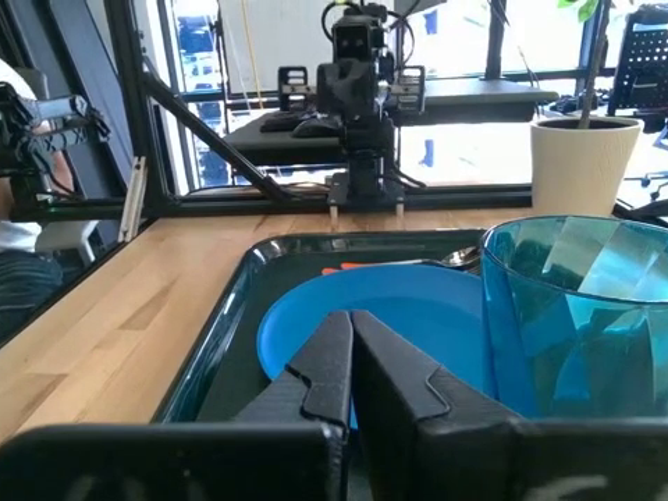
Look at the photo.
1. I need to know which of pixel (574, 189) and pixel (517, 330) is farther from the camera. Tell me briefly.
The more distant is pixel (574, 189).
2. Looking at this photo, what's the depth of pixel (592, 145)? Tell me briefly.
That's 22.8 inches.
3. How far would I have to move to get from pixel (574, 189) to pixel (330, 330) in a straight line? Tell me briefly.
Straight line: 24.2 inches.
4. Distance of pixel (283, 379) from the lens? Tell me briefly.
Maybe 2.8 inches.
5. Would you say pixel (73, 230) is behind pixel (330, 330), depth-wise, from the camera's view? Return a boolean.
true
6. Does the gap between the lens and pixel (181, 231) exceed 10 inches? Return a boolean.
true
